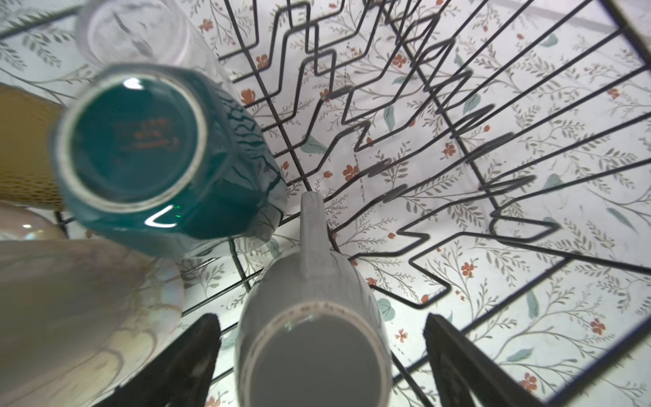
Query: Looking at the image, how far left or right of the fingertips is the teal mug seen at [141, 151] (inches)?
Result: 2.5 to the left
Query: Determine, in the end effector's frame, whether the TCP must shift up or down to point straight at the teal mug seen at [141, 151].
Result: up
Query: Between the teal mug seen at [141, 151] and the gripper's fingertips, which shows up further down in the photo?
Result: the gripper's fingertips
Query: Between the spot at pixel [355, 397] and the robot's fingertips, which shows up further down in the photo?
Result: the spot at pixel [355, 397]
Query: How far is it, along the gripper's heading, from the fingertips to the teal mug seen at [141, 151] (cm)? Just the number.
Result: 1.5
